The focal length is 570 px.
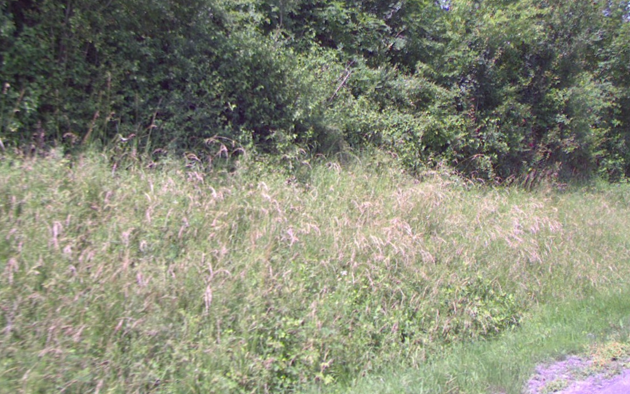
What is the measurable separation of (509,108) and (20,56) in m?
10.8

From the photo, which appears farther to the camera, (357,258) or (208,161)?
(208,161)

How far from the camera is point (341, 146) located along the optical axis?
1006 cm

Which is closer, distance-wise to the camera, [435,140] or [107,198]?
[107,198]

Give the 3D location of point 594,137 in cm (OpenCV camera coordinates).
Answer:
(778, -163, 1697)

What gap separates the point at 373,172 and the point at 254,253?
4.64 m

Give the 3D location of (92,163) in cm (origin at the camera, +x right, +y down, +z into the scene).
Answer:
(-236, -34, 584)

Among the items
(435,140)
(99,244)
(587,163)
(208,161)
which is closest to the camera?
(99,244)

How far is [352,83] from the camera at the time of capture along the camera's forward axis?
11637mm

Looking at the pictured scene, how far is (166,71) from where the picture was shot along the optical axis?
25.0 ft

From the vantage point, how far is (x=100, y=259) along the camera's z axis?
434cm

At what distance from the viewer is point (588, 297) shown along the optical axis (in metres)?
8.31

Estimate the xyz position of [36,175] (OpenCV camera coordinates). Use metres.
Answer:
(-2.66, -0.20, 5.20)

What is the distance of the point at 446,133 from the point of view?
39.4 ft

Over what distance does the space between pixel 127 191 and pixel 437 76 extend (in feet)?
28.1

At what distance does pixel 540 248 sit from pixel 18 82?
8.67m

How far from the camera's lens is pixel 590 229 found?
41.2 feet

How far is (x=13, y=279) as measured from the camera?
4.28 meters

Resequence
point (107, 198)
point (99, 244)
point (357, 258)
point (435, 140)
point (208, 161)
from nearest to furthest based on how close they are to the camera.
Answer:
point (99, 244), point (107, 198), point (357, 258), point (208, 161), point (435, 140)

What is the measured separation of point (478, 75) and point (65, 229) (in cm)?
970

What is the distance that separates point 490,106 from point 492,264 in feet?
20.2

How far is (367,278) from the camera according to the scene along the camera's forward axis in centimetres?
696

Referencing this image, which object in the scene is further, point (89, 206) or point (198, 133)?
point (198, 133)
